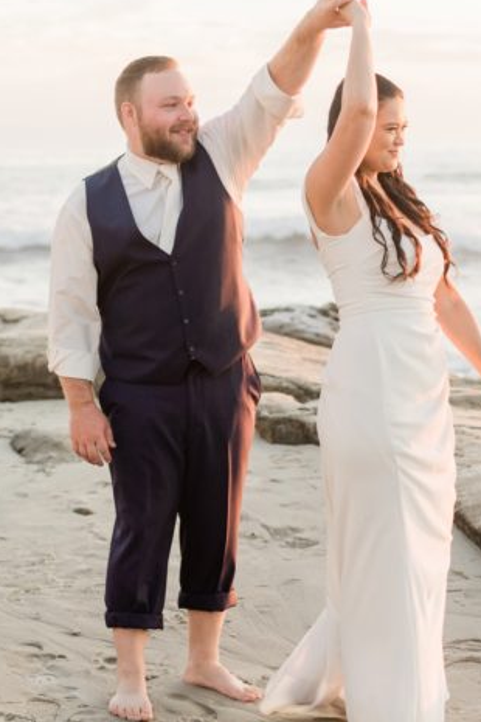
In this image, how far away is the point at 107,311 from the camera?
3799 millimetres

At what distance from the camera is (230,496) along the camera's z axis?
3.91 metres

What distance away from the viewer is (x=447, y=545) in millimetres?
3717

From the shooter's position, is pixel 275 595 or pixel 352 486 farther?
pixel 275 595

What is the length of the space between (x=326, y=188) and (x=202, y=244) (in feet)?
1.48

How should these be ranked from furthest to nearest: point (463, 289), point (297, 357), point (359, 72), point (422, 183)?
1. point (422, 183)
2. point (463, 289)
3. point (297, 357)
4. point (359, 72)

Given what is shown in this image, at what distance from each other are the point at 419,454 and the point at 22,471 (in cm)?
361

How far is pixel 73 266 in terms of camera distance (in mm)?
3772

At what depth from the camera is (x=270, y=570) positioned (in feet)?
18.0

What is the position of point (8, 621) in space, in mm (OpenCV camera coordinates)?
(-775, 871, 4680)

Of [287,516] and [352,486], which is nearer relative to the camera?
[352,486]

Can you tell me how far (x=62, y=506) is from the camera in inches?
244

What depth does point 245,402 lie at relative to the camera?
3.92m

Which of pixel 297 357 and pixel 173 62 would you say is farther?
pixel 297 357

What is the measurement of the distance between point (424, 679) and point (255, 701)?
2.12 feet

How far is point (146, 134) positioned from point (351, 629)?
1408mm

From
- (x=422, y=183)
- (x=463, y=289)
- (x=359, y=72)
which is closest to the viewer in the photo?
(x=359, y=72)

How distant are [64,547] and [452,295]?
2.37 m

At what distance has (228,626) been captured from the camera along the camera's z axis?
194 inches

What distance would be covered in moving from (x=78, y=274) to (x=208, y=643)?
1.17 metres

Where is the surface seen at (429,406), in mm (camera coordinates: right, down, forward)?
(488, 116, 3626)

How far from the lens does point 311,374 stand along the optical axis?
28.1 ft

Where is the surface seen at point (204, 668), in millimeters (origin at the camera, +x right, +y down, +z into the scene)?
(-107, 905, 4131)
